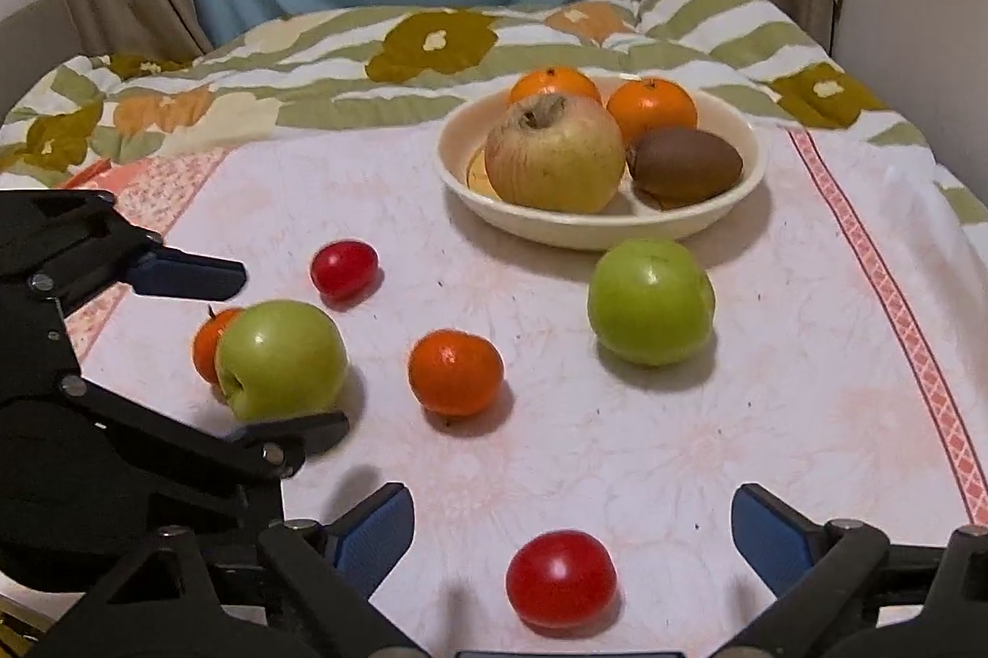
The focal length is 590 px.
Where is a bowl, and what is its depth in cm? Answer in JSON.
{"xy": [752, 176], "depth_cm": 29.5}
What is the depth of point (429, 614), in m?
0.180
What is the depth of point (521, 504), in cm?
20.9
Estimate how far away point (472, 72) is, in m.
0.867
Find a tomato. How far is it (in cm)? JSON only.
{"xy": [561, 580], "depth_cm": 16.5}
